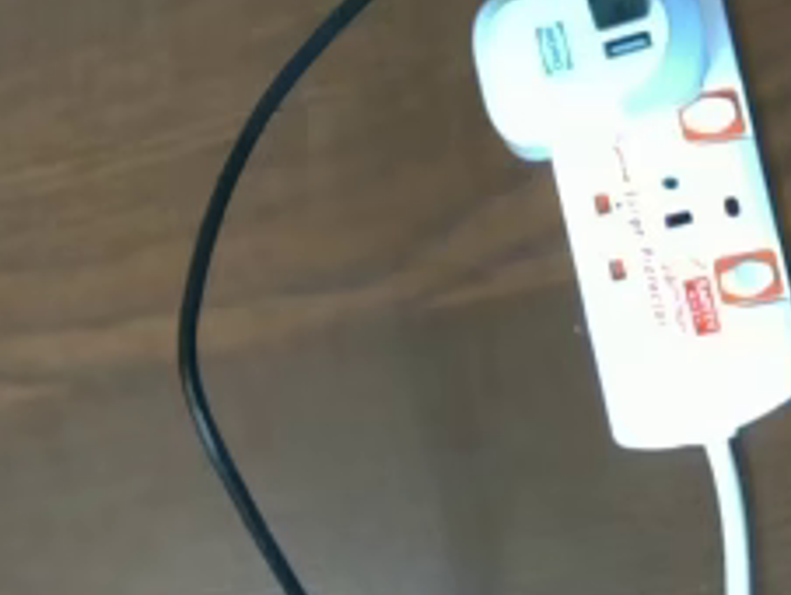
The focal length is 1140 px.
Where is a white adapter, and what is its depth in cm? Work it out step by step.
Location: (607, 64)
Endpoints: (550, 160), (751, 110)
Apparent size = √((751 − 550)² + (160 − 110)²) = 207 px
Physical size ≈ 6.7 cm
Depth = focal length × physical size ÷ apparent size = 1140 × 6.7 ÷ 207 = 36.9 cm
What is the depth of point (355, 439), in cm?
41.5
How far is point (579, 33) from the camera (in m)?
0.343
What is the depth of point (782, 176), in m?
0.386
